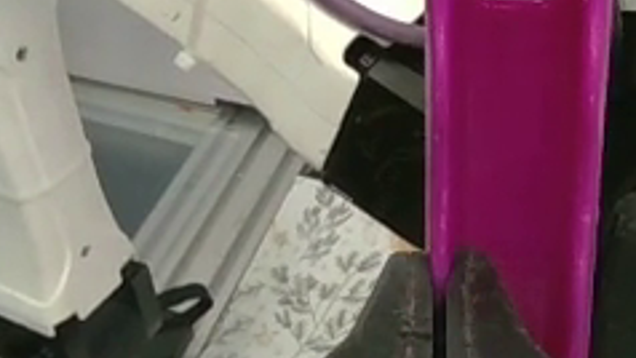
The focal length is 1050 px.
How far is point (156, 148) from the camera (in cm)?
86.1
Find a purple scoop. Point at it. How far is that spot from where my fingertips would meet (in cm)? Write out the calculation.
Where the fingertips would meet: pixel (445, 275), depth ≈ 14.9 cm
Purple scoop: pixel (517, 68), depth ≈ 12.5 cm
Forward = object depth - fingertip depth = 12.5 - 14.9 = -2.4 cm
Right of the fingertips ≈ 0.9 cm
Down from the fingertips ≈ -2.8 cm
Distance = √(forward² + right² + down²) = √((-2.4)² + 0.9² + (-2.8)²) = 3.8 cm
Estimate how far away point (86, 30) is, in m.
0.88
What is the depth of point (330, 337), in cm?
73.3
